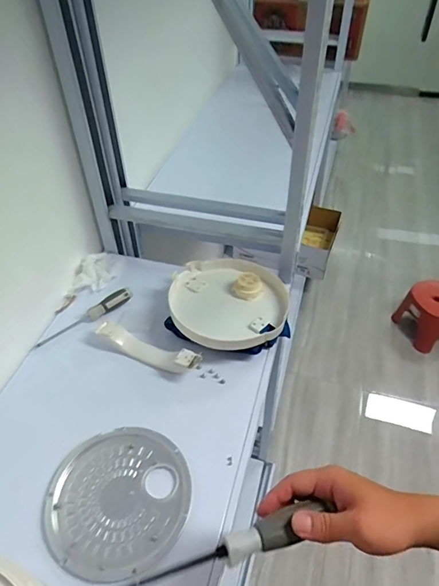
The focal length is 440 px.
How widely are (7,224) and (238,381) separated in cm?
50.3

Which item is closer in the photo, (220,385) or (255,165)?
(220,385)

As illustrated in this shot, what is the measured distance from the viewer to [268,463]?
148.2 centimetres

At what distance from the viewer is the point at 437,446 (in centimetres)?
169.1

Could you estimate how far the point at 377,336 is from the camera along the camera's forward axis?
81.10 inches

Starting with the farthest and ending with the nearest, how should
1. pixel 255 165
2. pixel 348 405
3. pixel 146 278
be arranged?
1. pixel 348 405
2. pixel 255 165
3. pixel 146 278

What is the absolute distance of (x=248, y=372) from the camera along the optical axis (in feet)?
2.396

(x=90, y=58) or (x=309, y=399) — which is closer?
(x=90, y=58)

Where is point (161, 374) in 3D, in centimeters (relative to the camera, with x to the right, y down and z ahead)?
(-9.5, 13.3, 71.6)

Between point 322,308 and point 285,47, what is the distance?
127.5 cm

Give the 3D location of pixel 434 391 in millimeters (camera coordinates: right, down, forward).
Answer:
(915, 420, 1864)

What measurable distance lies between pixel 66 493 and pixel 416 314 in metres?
1.781

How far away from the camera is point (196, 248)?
1.148 m

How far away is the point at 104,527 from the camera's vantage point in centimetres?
55.7

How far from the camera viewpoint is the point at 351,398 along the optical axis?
5.926 ft

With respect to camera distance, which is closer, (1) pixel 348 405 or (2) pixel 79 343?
(2) pixel 79 343

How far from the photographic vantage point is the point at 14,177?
2.558 ft

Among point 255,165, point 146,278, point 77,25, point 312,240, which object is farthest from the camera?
point 312,240

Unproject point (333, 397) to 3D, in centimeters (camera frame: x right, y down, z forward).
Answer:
(47.2, 43.1, 181.7)

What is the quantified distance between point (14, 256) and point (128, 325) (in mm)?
250

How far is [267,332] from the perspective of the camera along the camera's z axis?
71.4 cm

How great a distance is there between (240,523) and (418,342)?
1.225 metres

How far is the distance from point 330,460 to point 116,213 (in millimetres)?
1258
